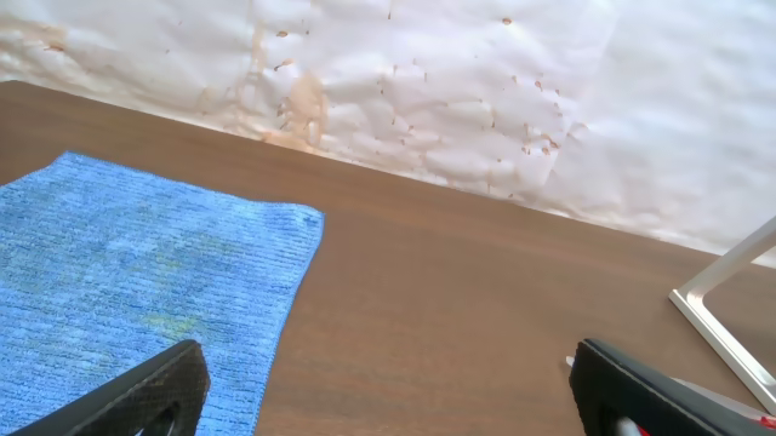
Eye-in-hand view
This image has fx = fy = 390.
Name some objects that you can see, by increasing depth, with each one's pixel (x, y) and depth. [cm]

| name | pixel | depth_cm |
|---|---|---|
| blue cloth | [106, 267] | 31.6 |
| silver metal stand | [689, 298] | 47.7 |

